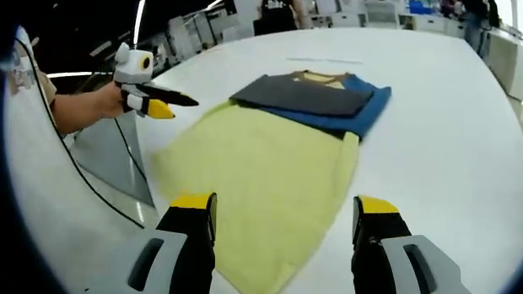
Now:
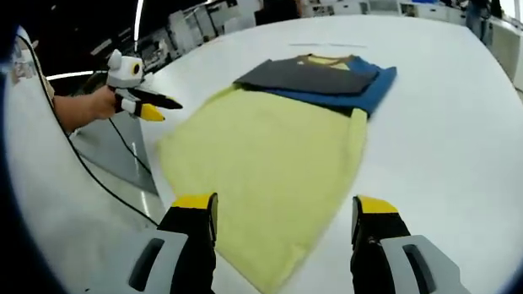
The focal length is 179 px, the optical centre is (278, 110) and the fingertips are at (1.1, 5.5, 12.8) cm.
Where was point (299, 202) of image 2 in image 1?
[291, 222]
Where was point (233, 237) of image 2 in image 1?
[228, 251]
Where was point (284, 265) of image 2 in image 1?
[275, 279]
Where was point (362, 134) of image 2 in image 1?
[353, 157]
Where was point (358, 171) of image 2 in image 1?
[347, 193]
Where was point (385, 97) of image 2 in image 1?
[379, 119]
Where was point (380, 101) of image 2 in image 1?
[373, 123]
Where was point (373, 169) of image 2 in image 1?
[364, 189]
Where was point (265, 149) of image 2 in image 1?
[259, 169]
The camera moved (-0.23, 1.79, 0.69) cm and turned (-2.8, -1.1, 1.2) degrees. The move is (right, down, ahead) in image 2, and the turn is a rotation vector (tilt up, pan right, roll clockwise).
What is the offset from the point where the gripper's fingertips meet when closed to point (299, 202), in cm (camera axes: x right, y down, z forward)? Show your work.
Same point in image 1: (291, 222)
Lens distortion: too large to triangulate
Depth: about 15.3 cm
Right of the camera: about 2.0 cm
Down from the camera: about 8.6 cm
From the fingertips = (right, down, depth) - fingertips = (2.0, 8.6, 15.3) - (1.1, 5.5, 12.8) = (0.9, 3.1, 2.5) cm
If I closed now, would that point be between the fingertips? no
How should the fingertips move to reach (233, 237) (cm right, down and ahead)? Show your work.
Same point in image 1: (228, 251)
Lens distortion: too large to triangulate
Depth: about 13.8 cm
Right of the camera: about -4.4 cm
Down from the camera: about 12.3 cm
From the fingertips = (right, down, depth) - fingertips = (-4.4, 12.3, 13.8) - (1.1, 5.5, 12.8) = (-5.5, 6.8, 1.0) cm
If I closed now, would that point be between the fingertips? no
